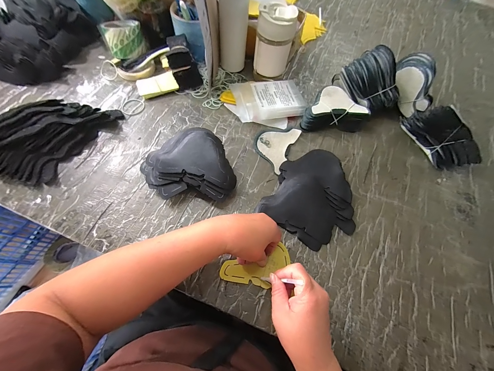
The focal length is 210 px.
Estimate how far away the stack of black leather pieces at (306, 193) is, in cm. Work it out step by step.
Opposite edges: (279, 174), (355, 228)
True size: about 18.7 cm
Size in pixels = sqrt((355 - 279)^2 + (228 - 174)^2) = 93 px
Distance from the camera = focal length * true size / size in pixels = 210 * 18.7 / 93 = 42.2 cm
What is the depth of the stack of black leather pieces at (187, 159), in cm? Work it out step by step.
Opposite edges: (139, 169), (232, 169)
True size: about 17.7 cm
Size in pixels = 232 - 139 = 93 px
Distance from the camera = focal length * true size / size in pixels = 210 * 17.7 / 93 = 40.0 cm
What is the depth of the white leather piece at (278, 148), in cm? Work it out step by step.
Opposite edges: (299, 129), (275, 174)
True size: about 11.3 cm
Size in pixels = sqrt((299 - 275)^2 + (174 - 129)^2) = 51 px
Distance from the camera = focal length * true size / size in pixels = 210 * 11.3 / 51 = 46.5 cm
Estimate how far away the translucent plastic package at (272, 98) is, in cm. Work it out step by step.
Opposite edges: (236, 104), (301, 95)
True size: about 16.0 cm
Size in pixels = sqrt((301 - 236)^2 + (104 - 95)^2) = 66 px
Distance from the camera = focal length * true size / size in pixels = 210 * 16.0 / 66 = 50.9 cm
